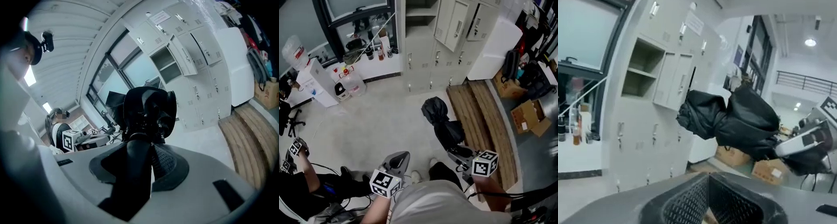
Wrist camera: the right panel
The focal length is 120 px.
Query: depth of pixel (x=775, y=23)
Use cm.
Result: 374.6 cm.
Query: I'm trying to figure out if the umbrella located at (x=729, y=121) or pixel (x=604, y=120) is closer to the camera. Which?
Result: The umbrella located at (x=729, y=121).
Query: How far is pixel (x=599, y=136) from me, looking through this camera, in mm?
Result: 1166 mm.
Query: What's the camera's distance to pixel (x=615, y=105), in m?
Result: 0.746 m.
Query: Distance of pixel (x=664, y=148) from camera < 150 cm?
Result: Yes.
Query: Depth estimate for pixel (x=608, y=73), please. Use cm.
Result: 116.8 cm.
